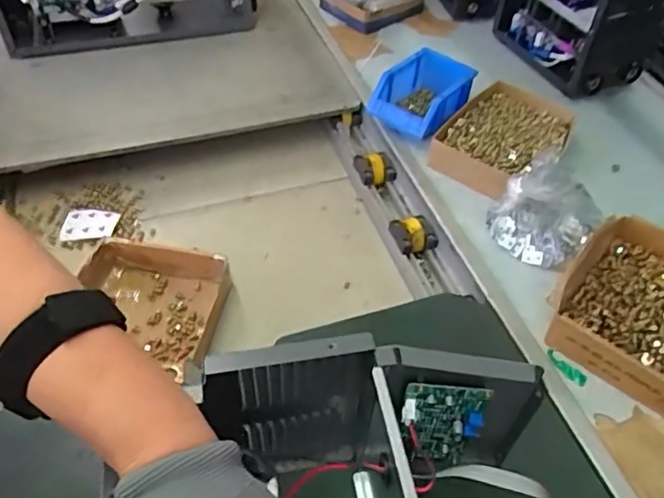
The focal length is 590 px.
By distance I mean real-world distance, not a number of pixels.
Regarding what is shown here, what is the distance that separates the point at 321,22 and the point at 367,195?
43.0cm

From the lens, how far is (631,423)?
2.048ft

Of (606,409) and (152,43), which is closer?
(606,409)

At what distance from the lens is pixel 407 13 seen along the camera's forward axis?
1.194m

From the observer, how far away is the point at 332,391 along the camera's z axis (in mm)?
475

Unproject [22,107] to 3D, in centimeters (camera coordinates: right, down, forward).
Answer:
(-54.9, -25.2, 107.3)

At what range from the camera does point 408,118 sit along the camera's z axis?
91.6cm

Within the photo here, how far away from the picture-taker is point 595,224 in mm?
769

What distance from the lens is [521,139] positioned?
895 millimetres

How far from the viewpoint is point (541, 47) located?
1069 mm

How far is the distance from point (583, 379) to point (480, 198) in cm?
29.9

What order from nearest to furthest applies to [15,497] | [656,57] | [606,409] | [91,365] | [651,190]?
[91,365] → [15,497] → [606,409] → [651,190] → [656,57]

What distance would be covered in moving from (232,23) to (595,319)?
868mm

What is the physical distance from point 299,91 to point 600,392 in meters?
0.689

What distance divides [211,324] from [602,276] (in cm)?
52.4

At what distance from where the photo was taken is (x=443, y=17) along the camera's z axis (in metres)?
1.230

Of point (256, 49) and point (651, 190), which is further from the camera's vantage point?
point (256, 49)

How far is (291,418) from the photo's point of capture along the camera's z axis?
1.654 feet

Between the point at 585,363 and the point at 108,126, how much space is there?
2.850 feet

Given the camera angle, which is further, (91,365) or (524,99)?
(524,99)

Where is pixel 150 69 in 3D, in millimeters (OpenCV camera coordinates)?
(-327, -324, 1084)

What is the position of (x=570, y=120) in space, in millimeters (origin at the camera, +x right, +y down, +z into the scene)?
(376, -203, 928)

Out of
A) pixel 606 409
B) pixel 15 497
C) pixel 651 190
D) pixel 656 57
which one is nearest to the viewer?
pixel 15 497
